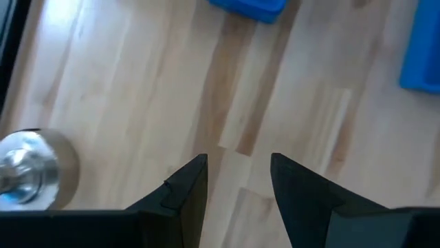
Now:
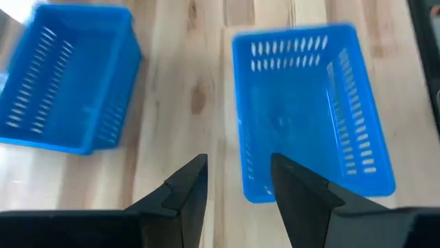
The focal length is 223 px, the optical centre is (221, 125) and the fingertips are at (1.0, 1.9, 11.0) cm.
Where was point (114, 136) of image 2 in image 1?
[275, 10]
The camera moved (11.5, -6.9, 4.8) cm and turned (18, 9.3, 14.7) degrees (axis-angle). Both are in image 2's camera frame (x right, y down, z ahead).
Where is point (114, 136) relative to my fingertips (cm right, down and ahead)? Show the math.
In image 1: (275, 10)
Lens distortion: small
With the camera's turn undone = (275, 10) rotated by (-18, -9.3, -14.7) degrees = (216, 85)
Shift in x = 216 - 114 = 102 px
Pixels from centre = 216 - 221 = -5 px
Depth = (focal length * move right - pixels from centre * move ahead) / shift = (223 * 11.5 - (-5) * 4.8) / 102 = (2564.5 - (-24)) / 102 = 2588.5 / 102 = 25.4 cm
Right of the camera = (x - centre x) * depth / focal length = (114 - 221) * 25.4 / 223 = -12.2 cm
Down from the camera = (y - centre y) * depth / focal length = (136 - 125) * 25.4 / 223 = 1.3 cm
Offset = (right, down, depth) - fingertips = (-12.2, 1.3, 25.4) - (1.0, 1.9, 11.0) = (-13.2, -0.6, 14.4) cm
Between the fingers? no
